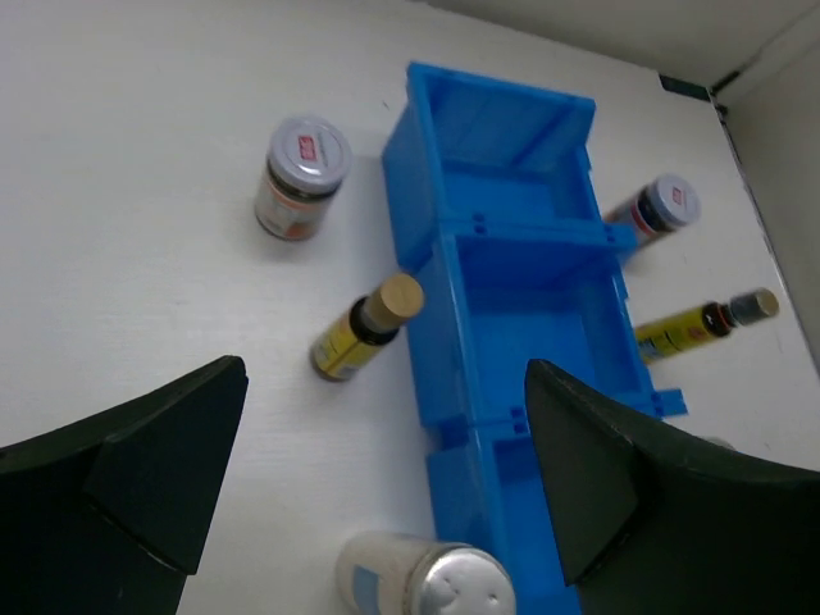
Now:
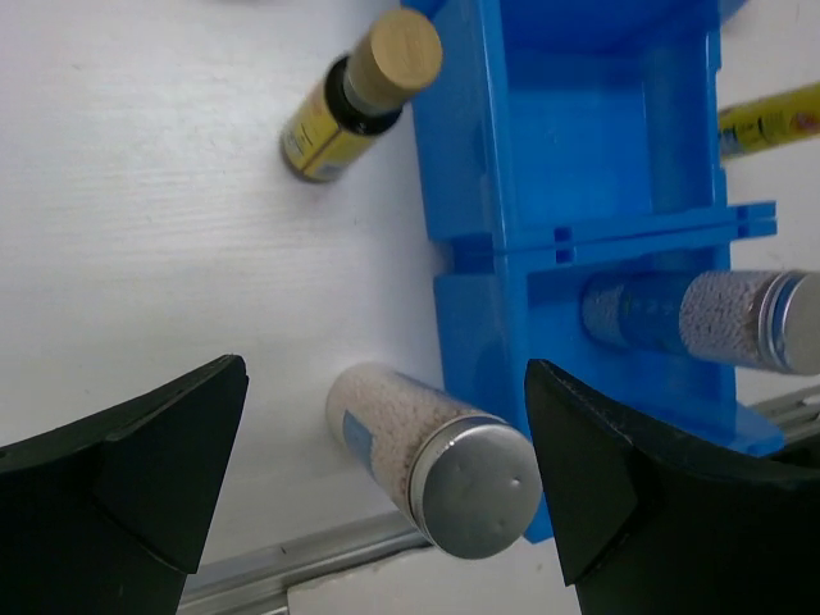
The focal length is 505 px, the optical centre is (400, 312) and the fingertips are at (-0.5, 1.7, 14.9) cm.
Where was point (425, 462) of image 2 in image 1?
[420, 580]
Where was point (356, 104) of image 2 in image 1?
[369, 326]
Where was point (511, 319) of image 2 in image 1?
[486, 481]
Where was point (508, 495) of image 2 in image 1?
[487, 611]
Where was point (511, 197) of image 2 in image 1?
[476, 382]
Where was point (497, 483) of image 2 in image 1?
[477, 600]
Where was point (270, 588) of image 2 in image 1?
out of view
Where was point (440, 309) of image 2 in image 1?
[431, 482]
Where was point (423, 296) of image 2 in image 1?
[418, 472]
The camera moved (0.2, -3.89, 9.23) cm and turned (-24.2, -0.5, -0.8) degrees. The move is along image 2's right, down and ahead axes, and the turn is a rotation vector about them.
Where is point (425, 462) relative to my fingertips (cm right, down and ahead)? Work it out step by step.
In image 1: (420, 580)
Lens distortion: small
Without the rotation = (420, 580) rotated by (24.2, 0.5, 0.8) degrees = (420, 345)
Disparity in y = 345 - 462 = -117 px
Pixels from centre = 345 - 312 = 33 px
Depth = (focal length * move down - pixels from centre * move ahead) / disparity = (505 * (-3.89) - 33 * 9.23) / (-117) = (-1964.45 - 304.59) / (-117) = -2269.04 / (-117) = 19.4 cm
Right of the camera = (x - centre x) * depth / focal length = (425 - 400) * 19.4 / 505 = 1.0 cm
Down from the camera = (y - centre y) * depth / focal length = (462 - 312) * 19.4 / 505 = 5.8 cm
Offset = (right, down, depth) - fingertips = (1.0, 5.8, 19.4) - (-0.5, 1.7, 14.9) = (1.5, 4.1, 4.5) cm
Would closing now pinch that exact spot? no
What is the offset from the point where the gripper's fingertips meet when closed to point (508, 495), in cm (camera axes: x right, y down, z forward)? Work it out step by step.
In image 1: (487, 611)
Lens distortion: small
Without the rotation = (487, 611) rotated by (24.2, 0.5, 0.8) degrees = (477, 370)
Disparity in y = 370 - 495 = -125 px
Pixels from centre = 370 - 312 = 58 px
Depth = (focal length * move down - pixels from centre * move ahead) / disparity = (505 * (-3.89) - 58 * 9.23) / (-125) = (-1964.45 - 535.34) / (-125) = -2499.79 / (-125) = 20.0 cm
Right of the camera = (x - centre x) * depth / focal length = (508 - 400) * 20.0 / 505 = 4.3 cm
Down from the camera = (y - centre y) * depth / focal length = (495 - 312) * 20.0 / 505 = 7.2 cm
Offset = (right, down, depth) - fingertips = (4.3, 7.2, 20.0) - (-0.5, 1.7, 14.9) = (4.8, 5.5, 5.1) cm
Would closing now pinch that exact spot? no
